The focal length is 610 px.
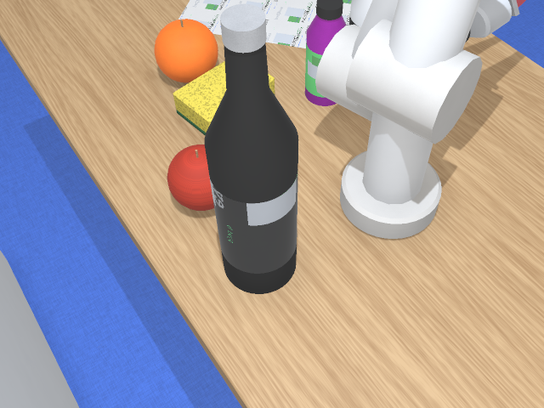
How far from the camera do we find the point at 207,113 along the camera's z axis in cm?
72.8

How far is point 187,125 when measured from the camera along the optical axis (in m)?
0.765

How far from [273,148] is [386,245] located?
23.7cm

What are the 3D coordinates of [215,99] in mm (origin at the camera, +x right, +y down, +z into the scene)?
(-69, -128, 743)

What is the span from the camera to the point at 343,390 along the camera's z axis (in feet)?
1.819

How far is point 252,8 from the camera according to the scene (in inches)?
16.02

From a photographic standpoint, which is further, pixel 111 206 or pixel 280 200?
pixel 111 206

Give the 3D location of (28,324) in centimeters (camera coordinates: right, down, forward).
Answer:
(-44.3, 21.9, 111.2)

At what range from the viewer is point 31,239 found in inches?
56.91

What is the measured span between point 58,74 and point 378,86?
0.495 m

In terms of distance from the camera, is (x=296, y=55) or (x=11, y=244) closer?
(x=296, y=55)

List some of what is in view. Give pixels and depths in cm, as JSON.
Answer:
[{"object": "bottle", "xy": [252, 162], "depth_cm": 46.5}]

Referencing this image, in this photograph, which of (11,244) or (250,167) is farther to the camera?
(11,244)

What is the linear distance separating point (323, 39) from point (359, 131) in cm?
12.1

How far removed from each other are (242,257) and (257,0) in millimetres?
505

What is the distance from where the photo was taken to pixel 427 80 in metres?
0.499

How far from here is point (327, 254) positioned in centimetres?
64.4

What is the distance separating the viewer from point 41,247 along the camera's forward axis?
1.430 metres
